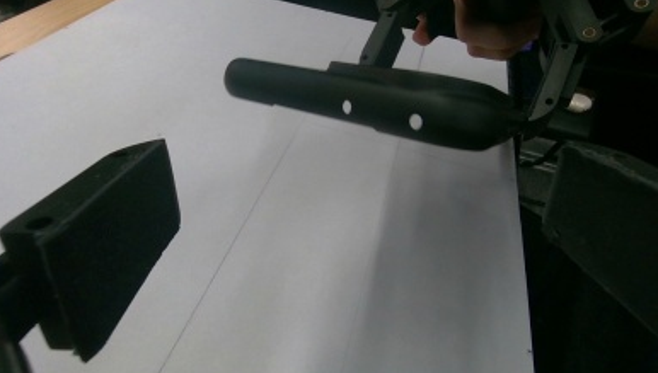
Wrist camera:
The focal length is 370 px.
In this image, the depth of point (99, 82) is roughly 360 millimeters.
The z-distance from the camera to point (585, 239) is 76 millimeters.
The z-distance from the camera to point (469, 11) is 230 millimeters.
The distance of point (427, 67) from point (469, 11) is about 212 millimeters.
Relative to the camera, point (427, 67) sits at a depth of 438 millimeters.
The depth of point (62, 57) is 383 millimeters.
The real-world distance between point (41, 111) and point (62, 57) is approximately 93 millimeters.
